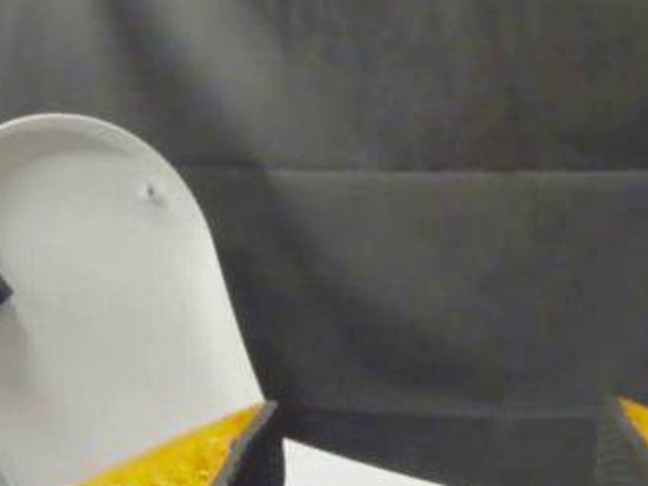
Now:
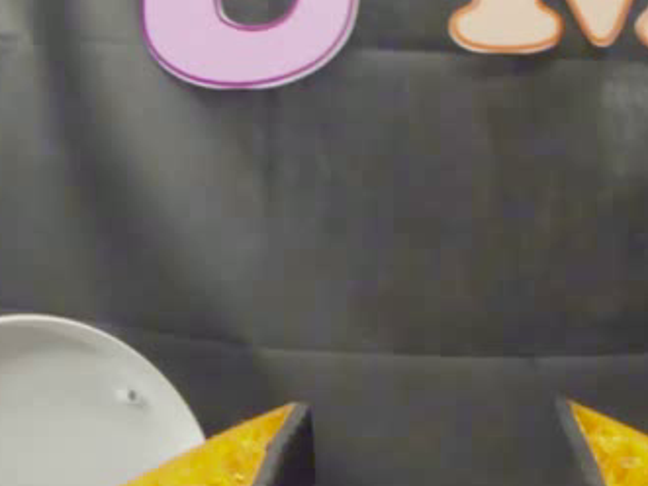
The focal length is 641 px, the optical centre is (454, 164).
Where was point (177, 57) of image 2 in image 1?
out of view
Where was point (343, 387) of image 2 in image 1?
[343, 200]
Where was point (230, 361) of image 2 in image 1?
[245, 183]
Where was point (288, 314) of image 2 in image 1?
[296, 142]
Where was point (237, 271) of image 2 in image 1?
[254, 108]
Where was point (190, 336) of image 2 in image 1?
[217, 169]
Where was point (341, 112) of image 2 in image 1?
out of view
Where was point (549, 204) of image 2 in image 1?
[511, 32]
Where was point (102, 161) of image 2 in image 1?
[143, 31]
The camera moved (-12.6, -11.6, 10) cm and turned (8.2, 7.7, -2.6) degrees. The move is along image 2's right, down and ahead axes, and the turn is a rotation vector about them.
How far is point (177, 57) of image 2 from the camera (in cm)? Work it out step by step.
Same point in image 1: out of view, so can't triangulate
Depth ≈ 66.6 cm
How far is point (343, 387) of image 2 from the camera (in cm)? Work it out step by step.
Same point in image 1: (343, 200)
Lens distortion: too large to triangulate
Depth ≈ 65.1 cm
